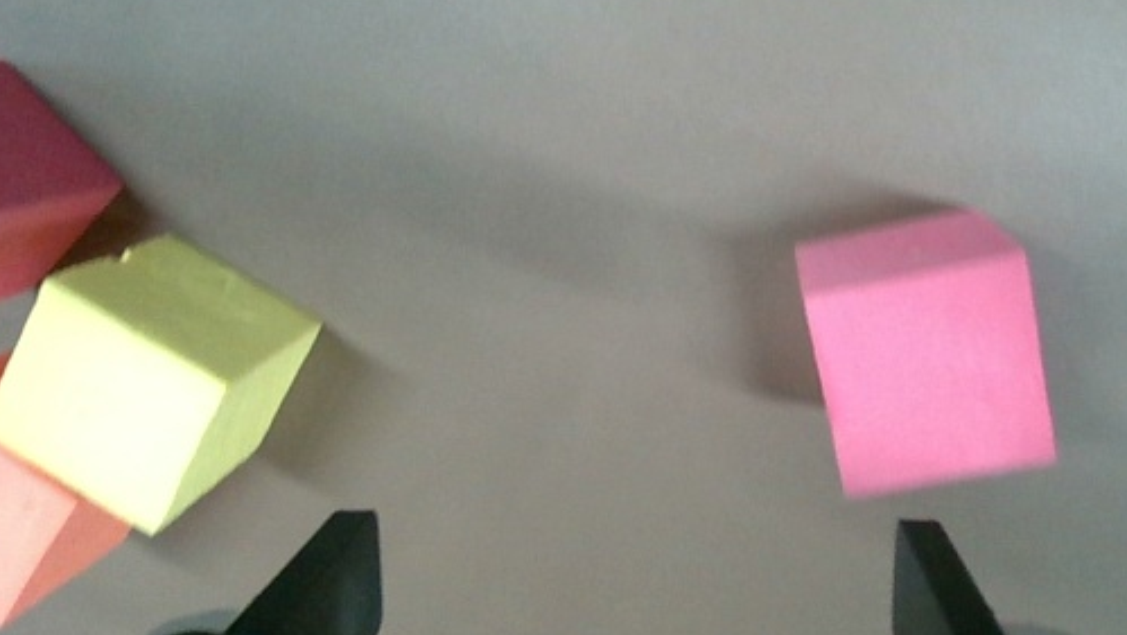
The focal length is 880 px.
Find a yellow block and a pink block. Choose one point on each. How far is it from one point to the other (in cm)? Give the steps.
Yellow block: at (156, 360), depth ≈ 25.8 cm
Pink block: at (920, 303), depth ≈ 23.3 cm
Gap across the image ≈ 22.1 cm
Depth gap = 25.8 − 23.3 = 2.5 cm
Distance = √(gap across the image² + depth gap²) = √(22.1² + 2.5²) = 22.2 cm
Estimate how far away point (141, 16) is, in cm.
29.6
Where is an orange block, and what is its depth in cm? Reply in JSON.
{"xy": [32, 534], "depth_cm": 27.5}
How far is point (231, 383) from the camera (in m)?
0.262
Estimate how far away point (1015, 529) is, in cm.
30.7
